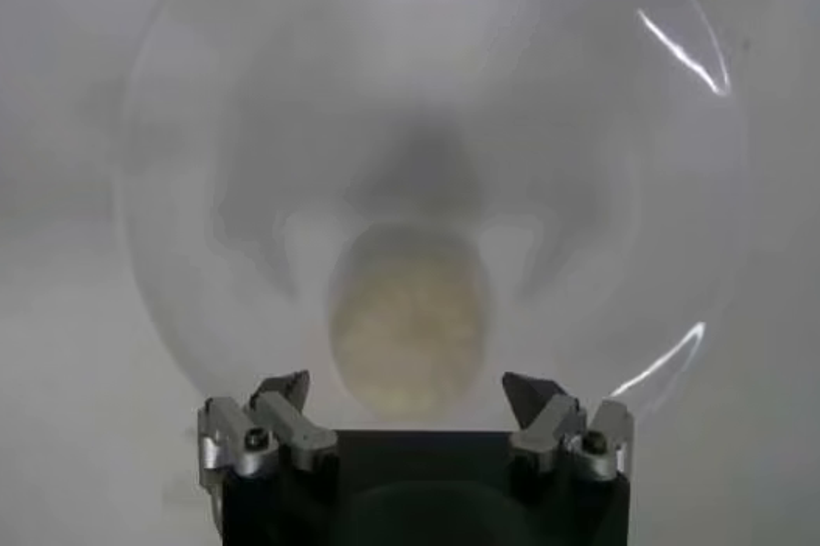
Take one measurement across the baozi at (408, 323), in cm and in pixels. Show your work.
True size ≈ 8.5 cm
Edges: (329, 316), (486, 331)
Size in pixels = √((486 − 329)² + (331 − 316)²) = 158 px
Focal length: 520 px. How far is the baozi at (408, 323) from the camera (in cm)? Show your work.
Depth = focal length × true size / size in pixels = 520 × 8.5 / 158 = 28.0 cm
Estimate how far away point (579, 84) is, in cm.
27.6
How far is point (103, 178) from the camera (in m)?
0.27
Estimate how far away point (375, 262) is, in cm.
27.4
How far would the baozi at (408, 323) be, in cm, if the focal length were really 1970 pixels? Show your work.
Depth = focal length × true size / size in pixels = 1970 × 8.5 / 158 = 106.0 cm
